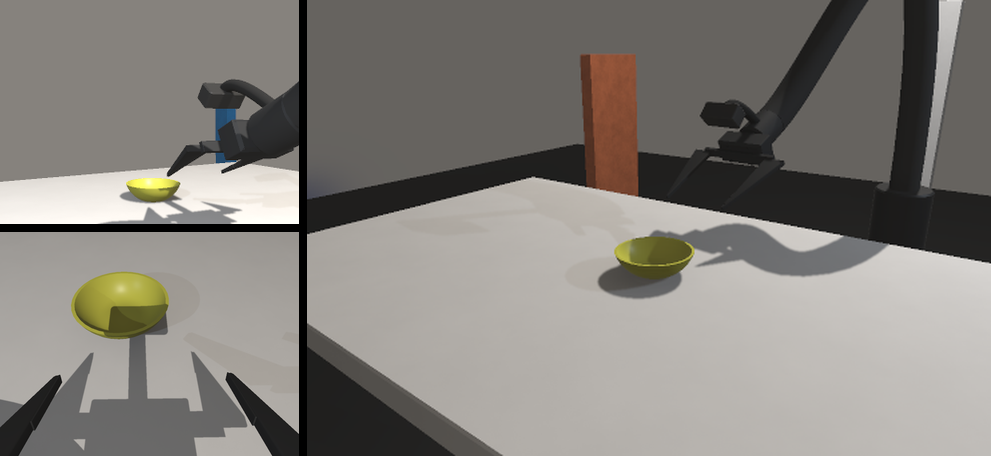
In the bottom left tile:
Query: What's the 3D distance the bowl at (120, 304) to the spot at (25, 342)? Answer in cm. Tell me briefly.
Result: Taking depth into account, the bowl at (120, 304) and the spot at (25, 342) are 9.9 centimetres apart.
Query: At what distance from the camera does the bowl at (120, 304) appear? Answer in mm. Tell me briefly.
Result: The camera is separated from the bowl at (120, 304) by 217 millimetres.
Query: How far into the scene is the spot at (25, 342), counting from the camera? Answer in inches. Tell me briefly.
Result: The spot at (25, 342) appears at a camera distance of 7.5 inches.
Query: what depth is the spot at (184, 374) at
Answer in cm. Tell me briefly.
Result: The spot at (184, 374) appears at a camera distance of 16.9 centimetres.
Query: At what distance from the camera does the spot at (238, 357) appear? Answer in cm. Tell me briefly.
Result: The z-distance from the camera to the spot at (238, 357) is 18.0 centimetres.
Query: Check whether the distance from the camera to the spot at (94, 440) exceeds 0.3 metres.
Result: nope
